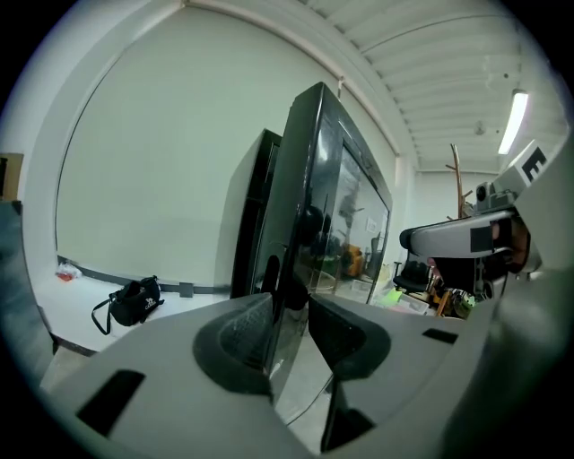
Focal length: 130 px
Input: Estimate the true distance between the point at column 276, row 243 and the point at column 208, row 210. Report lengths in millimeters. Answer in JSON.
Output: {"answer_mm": 655}
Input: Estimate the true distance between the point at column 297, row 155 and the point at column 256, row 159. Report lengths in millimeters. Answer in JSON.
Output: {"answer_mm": 92}
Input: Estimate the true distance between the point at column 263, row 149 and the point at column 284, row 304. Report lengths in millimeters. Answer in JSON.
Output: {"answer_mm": 189}
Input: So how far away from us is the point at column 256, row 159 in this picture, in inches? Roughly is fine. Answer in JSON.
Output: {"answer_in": 7}
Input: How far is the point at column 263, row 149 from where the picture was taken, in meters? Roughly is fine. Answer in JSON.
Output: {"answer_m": 0.17}
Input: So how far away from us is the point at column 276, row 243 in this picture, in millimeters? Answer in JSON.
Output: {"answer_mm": 107}
